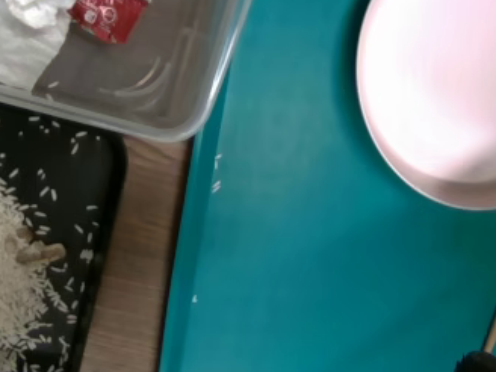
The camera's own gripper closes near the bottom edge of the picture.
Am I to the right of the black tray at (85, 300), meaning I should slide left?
yes
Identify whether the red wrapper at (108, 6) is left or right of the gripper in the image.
Should be left.
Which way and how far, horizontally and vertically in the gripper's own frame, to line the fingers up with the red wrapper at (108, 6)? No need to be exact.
Go 6 cm left and 5 cm up.
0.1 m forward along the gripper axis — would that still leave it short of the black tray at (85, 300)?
yes
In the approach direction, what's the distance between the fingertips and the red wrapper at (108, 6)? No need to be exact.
Still 21 cm.
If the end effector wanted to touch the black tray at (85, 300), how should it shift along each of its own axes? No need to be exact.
It's 9 cm left, 13 cm down and 19 cm forward in the gripper's frame.
